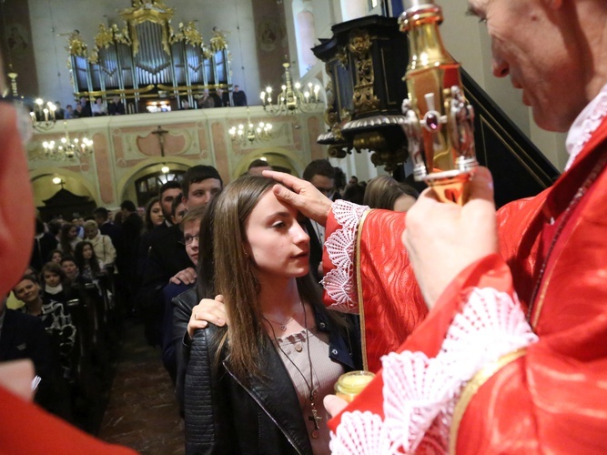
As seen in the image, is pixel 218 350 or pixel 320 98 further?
pixel 320 98

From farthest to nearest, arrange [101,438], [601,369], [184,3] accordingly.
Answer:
[184,3]
[101,438]
[601,369]

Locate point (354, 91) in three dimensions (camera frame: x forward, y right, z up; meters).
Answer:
(4.81, 0.44, 1.16)

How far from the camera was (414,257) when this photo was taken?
0.94 metres

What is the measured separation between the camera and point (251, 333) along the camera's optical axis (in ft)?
6.07

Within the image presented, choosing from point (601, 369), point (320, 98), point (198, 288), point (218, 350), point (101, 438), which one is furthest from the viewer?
point (320, 98)

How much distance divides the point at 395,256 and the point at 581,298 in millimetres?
849

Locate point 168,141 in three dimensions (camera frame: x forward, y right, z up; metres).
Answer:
(15.76, -3.75, 2.39)

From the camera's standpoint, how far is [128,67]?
17.2 metres

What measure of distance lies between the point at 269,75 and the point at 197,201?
15055 millimetres

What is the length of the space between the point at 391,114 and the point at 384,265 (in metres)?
3.24

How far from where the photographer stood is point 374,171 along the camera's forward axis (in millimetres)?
10793

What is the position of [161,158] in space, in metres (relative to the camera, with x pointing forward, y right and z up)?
(15.67, -3.93, 1.90)

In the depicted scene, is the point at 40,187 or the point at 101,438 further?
the point at 40,187

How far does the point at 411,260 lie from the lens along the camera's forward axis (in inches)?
37.7

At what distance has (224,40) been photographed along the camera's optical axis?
17493 mm

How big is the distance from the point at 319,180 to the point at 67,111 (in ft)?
42.4

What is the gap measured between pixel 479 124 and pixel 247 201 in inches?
96.5

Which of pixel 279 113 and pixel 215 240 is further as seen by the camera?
pixel 279 113

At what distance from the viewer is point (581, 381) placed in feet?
2.38

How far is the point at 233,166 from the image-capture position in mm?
16009

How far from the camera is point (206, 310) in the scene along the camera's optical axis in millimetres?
1879

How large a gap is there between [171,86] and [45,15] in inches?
155
